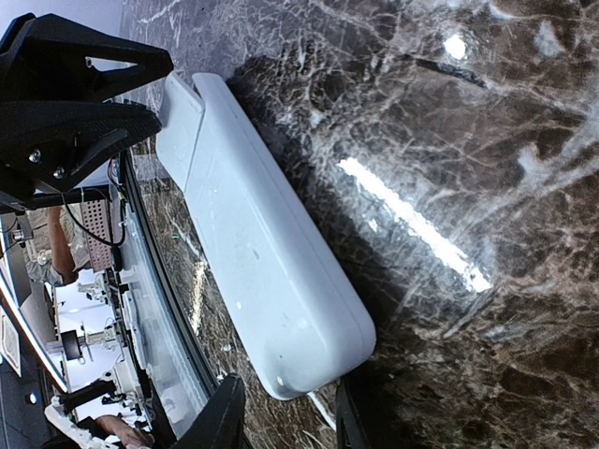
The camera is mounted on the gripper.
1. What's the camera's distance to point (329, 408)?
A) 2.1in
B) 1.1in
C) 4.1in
C)
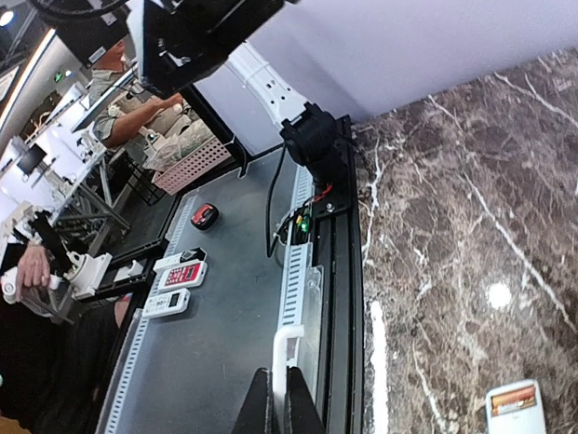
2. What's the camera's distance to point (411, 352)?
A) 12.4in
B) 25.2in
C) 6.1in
A)
